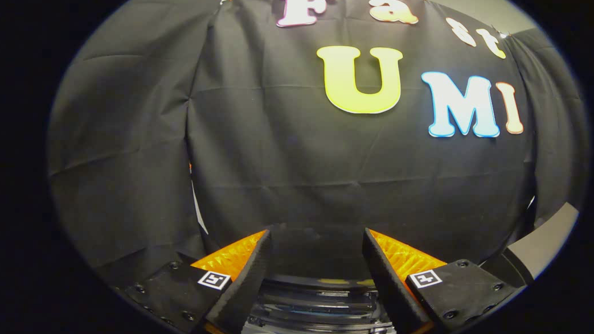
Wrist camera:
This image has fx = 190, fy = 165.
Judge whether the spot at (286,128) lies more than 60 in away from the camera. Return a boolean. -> false
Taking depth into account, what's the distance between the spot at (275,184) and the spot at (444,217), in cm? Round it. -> 70 cm
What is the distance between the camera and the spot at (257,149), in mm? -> 628 mm
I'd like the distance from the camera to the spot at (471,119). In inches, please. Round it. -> 18 in
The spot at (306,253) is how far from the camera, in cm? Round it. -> 67 cm
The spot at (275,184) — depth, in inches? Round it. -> 25 in
